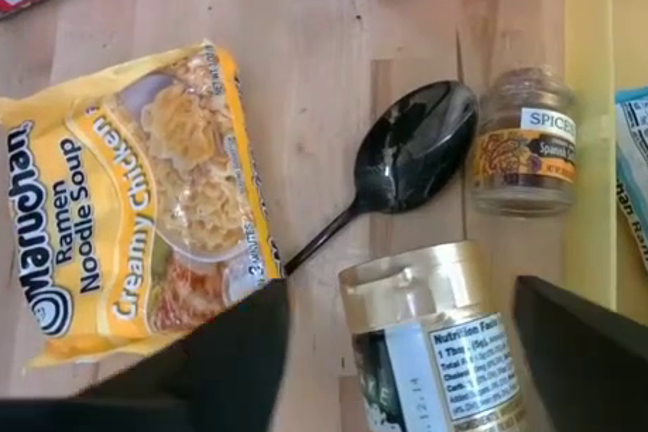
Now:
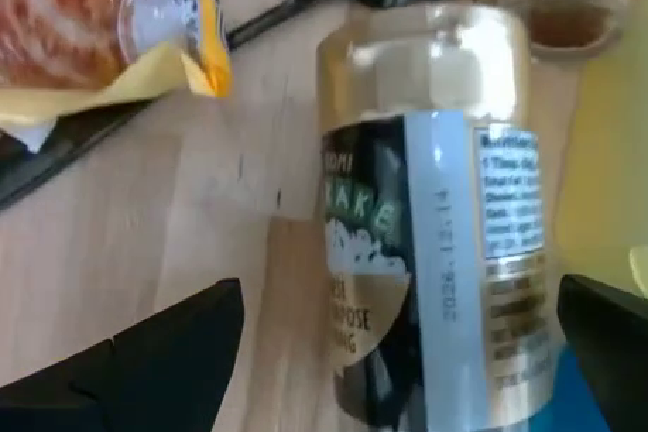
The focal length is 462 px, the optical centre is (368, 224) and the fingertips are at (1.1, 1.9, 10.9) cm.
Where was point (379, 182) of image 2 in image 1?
[379, 373]
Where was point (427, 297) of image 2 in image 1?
out of view
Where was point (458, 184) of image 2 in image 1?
[423, 372]
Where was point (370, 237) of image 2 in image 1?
[379, 409]
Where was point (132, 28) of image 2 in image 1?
[229, 294]
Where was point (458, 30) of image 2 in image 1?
[406, 272]
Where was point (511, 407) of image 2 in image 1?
out of view
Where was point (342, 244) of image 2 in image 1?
[367, 412]
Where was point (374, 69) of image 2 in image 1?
[364, 301]
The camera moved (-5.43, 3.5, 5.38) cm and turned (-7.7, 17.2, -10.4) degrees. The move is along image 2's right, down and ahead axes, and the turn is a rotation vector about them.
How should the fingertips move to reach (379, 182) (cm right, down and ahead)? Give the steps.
Same point in image 1: (379, 373)
Lens distortion: small
With the camera's turn undone = (379, 373) rotated by (7.7, -17.2, 10.4) degrees = (217, 299)
Parallax in x = 217 - 379 = -162 px
Pixels from centre = 217 - 368 = -151 px
Depth = (focal length × move right - pixels from centre × move ahead) / parallax = (462 × (-5.43) - (-151) × 5.38) / (-162) = (-2508.66 - (-812.38)) / (-162) = -1696.28 / (-162) = 10.5 cm
Right of the camera = (x - centre x) × depth / focal length = (379 - 368) × 10.5 / 462 = 0.2 cm
Down from the camera = (y - centre y) × depth / focal length = (182 - 224) × 10.5 / 462 = -1.0 cm
Offset = (right, down, depth) - fingertips = (0.2, -1.0, 10.5) - (1.1, 1.9, 10.9) = (-0.9, -2.9, -0.4) cm
Between the fingers? no
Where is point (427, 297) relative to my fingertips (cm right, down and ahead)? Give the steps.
Same point in image 1: out of view, so can't triangulate
Estimated depth ≈ 10.0 cm
Right of the camera = (x - centre x) × depth / focal length = (427 - 368) × 10.0 / 462 = 1.3 cm
Down from the camera = (y - centre y) × depth / focal length = (297 - 224) × 10.0 / 462 = 1.6 cm
Offset = (right, down, depth) - fingertips = (1.3, 1.6, 10.0) - (1.1, 1.9, 10.9) = (0.2, -0.3, -0.9) cm
Between the fingers? yes
